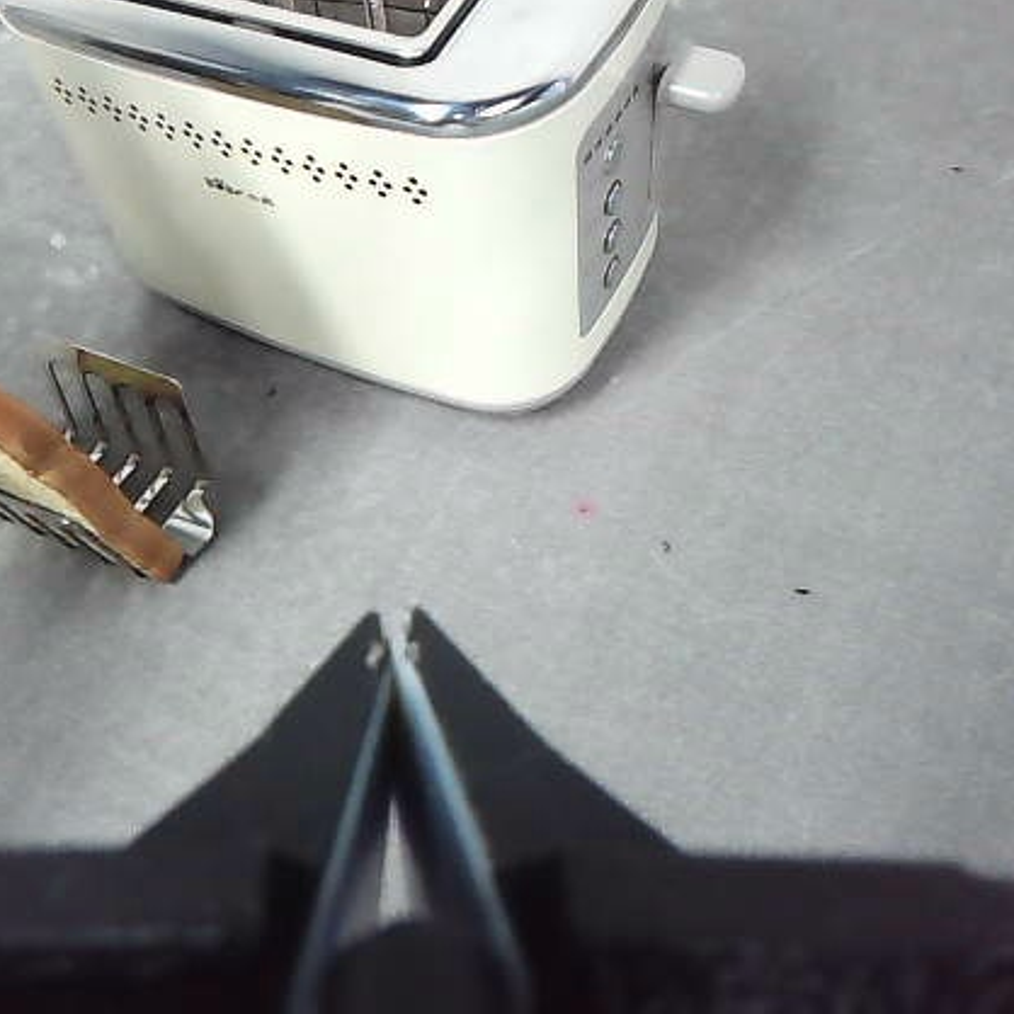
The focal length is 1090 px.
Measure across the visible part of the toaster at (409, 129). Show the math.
Actual size ≈ 24.0 cm
Opposite edges: (61, 129), (656, 129)
Size in the image = 656 − 61 = 595 px
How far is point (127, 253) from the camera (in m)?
0.52
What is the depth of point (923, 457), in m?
0.45
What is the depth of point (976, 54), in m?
0.57
